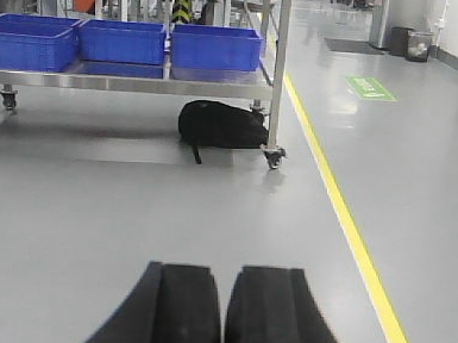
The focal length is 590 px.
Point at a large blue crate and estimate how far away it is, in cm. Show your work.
Position in the image: (130, 42)
Endpoints: (82, 39), (165, 45)
Size in pixels = sqrt((165 - 82)^2 + (45 - 39)^2) = 83 px
Actual size: about 38.3 cm
Distance = focal length * actual size / size in pixels = 590 * 38.3 / 83 = 272.3 cm
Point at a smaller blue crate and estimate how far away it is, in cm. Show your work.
Position in the image: (199, 47)
Endpoints: (171, 45), (259, 50)
Size in pixels = sqrt((259 - 171)^2 + (50 - 45)^2) = 88 px
Actual size: about 42.7 cm
Distance = focal length * actual size / size in pixels = 590 * 42.7 / 88 = 286.3 cm
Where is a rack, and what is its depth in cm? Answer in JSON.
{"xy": [259, 86], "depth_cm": 246.8}
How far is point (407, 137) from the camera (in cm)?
324.4
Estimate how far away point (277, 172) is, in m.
2.617
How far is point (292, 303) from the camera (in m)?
0.096
